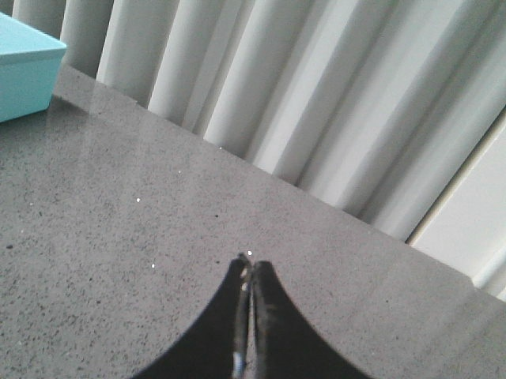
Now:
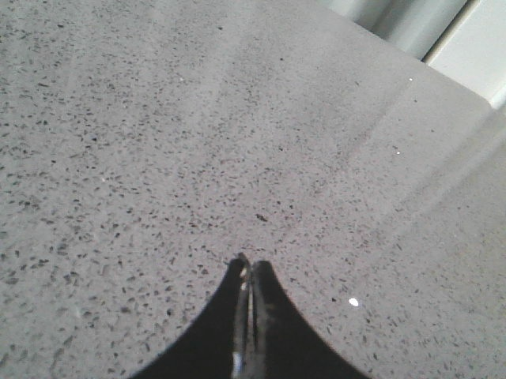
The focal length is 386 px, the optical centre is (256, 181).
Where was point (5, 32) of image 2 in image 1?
[60, 322]
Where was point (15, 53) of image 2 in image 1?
[64, 342]
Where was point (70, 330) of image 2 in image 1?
out of view
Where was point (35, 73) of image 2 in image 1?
[76, 360]
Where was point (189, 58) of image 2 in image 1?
[187, 308]
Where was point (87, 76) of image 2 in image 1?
[109, 352]
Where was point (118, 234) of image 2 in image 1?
out of view
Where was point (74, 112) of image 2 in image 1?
out of view
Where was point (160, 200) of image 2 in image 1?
out of view
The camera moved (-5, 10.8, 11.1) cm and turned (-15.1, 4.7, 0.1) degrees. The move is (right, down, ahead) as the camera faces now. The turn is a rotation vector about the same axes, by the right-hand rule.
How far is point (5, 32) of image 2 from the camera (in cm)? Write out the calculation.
In image 1: (60, 322)
Lens distortion: small
Corrected for the turn = (60, 322) rotated by (15.1, -4.7, -0.1) degrees = (32, 219)
Shift in y = 219 - 32 = 187 px
Pixels from centre = 219 - 181 = 38 px
Depth = (focal length × move down - pixels from centre × move ahead) / shift = (386 × 10.8 - 38 × 11.1) / 187 = (4168.8 - 421.8) / 187 = 3747 / 187 = 20.0 cm
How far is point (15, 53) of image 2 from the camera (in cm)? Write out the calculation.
In image 1: (64, 342)
Lens distortion: small
Corrected for the turn = (64, 342) rotated by (15.1, -4.7, -0.1) degrees = (38, 237)
Shift in y = 237 - 53 = 184 px
Pixels from centre = 237 - 181 = 56 px
Depth = (focal length × move down - pixels from centre × move ahead) / shift = (386 × 10.8 - 56 × 11.1) / 184 = (4168.8 - 621.6) / 184 = 3547.2 / 184 = 19.3 cm
